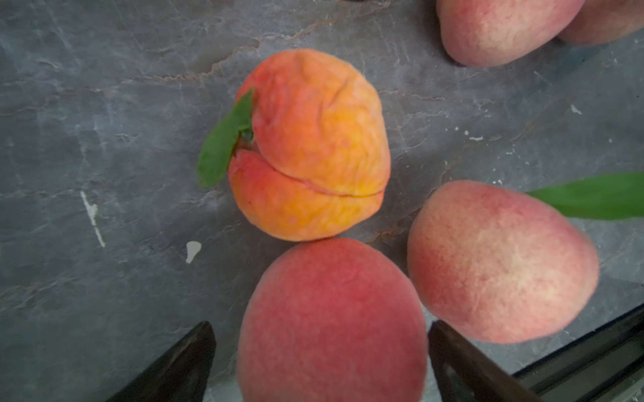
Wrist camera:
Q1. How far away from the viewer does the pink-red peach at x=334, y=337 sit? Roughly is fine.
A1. 0.06 metres

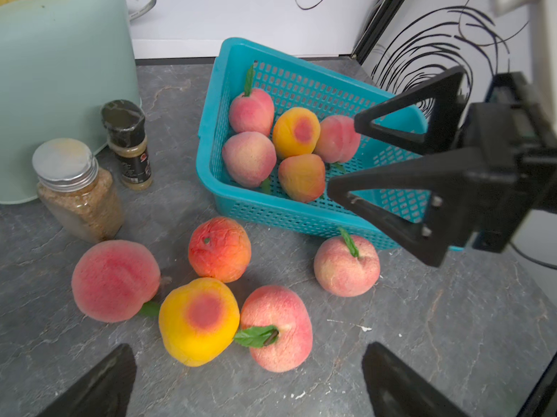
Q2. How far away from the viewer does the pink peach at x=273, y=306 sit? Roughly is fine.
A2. 0.24 metres

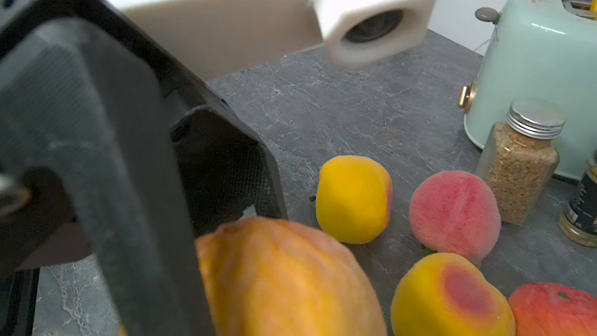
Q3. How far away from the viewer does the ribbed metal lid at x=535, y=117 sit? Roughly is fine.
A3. 0.29 metres

